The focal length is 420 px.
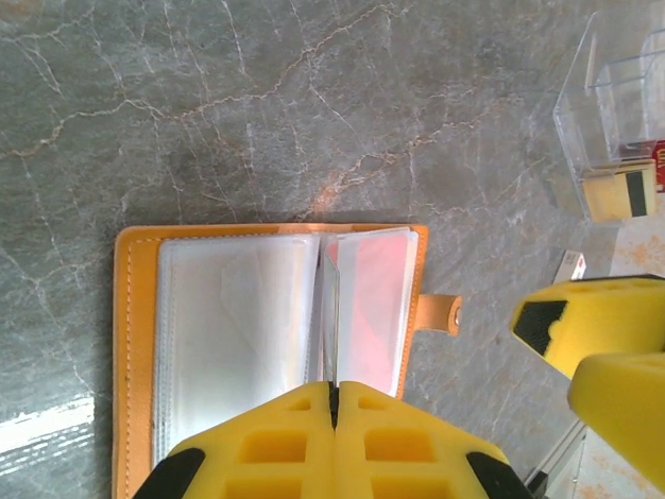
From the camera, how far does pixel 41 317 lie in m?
0.11

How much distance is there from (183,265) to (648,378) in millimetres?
124

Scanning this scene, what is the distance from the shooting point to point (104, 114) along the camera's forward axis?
113 mm

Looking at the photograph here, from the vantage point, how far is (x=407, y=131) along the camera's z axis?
0.21 meters

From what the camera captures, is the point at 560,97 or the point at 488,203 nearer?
the point at 488,203

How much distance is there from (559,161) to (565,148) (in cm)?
1.3

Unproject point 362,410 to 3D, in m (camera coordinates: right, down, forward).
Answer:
(0.006, 0.030, 0.077)

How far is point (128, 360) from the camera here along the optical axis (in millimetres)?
120

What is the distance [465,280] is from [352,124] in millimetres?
151

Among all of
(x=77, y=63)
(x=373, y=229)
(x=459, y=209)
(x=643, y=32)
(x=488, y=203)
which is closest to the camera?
(x=77, y=63)

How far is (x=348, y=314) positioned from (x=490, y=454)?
0.412 feet

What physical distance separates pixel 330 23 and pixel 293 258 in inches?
3.61

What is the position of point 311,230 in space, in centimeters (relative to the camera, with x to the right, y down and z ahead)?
(-0.8, -0.8, 17.0)

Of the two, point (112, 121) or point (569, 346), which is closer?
point (112, 121)

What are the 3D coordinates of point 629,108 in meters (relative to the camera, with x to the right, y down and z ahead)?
(0.245, -0.116, 0.344)

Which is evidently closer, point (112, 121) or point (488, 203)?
point (112, 121)

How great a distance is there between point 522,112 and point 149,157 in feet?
0.86

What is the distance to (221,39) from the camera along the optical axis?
13.2 cm

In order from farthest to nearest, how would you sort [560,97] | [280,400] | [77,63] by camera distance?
1. [560,97]
2. [77,63]
3. [280,400]

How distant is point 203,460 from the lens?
0.06 m

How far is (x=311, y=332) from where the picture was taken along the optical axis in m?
0.17

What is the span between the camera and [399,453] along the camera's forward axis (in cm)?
7.2

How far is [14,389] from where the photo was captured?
0.11 meters
